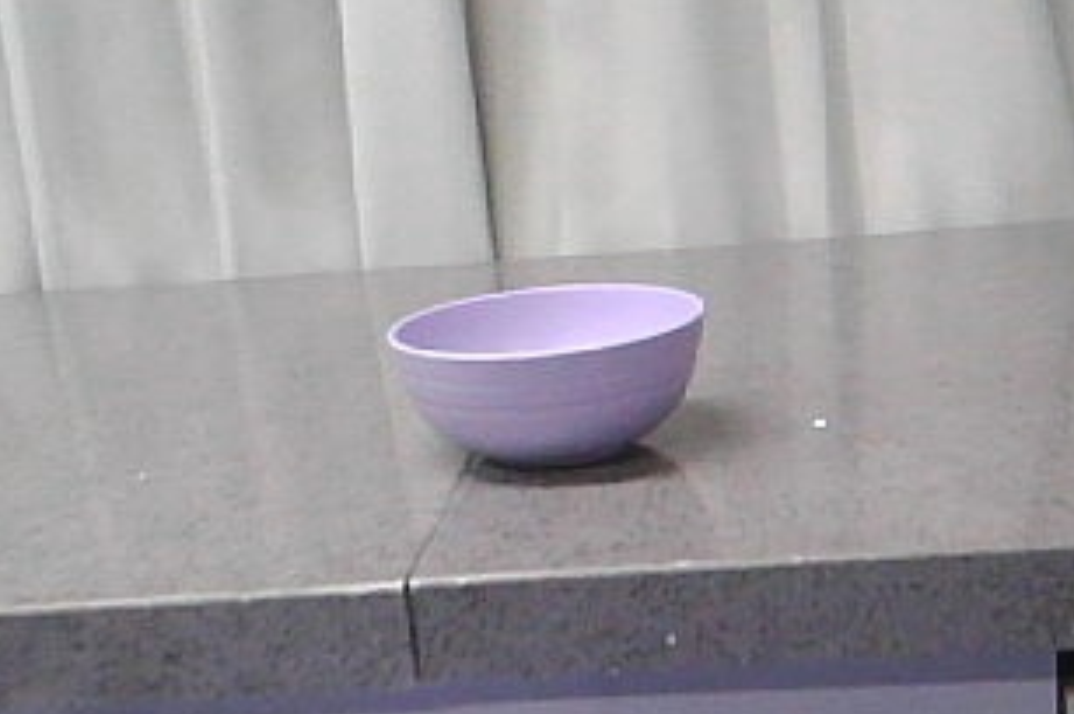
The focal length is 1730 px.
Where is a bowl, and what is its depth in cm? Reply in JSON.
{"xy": [554, 376], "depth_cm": 66.8}
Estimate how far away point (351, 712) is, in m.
0.629
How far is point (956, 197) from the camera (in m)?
1.198
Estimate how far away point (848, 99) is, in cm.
119.2
